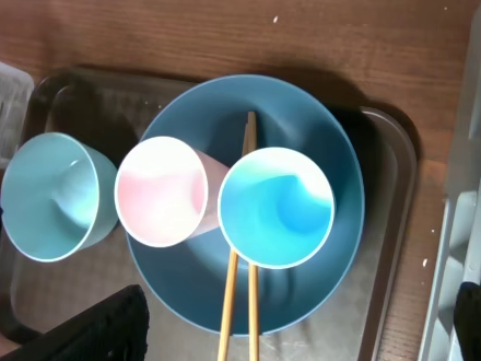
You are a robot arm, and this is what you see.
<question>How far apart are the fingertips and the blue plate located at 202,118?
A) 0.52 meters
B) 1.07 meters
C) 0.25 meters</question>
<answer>C)</answer>
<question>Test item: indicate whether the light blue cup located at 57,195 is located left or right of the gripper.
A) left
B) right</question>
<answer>A)</answer>
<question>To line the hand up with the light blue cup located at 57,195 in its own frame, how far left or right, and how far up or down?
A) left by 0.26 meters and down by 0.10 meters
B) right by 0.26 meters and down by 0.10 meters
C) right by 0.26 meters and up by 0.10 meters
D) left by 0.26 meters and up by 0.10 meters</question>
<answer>A)</answer>
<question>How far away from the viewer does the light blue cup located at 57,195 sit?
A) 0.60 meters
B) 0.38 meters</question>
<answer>B)</answer>
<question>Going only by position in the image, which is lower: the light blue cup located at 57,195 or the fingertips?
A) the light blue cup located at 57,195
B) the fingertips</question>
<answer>B)</answer>
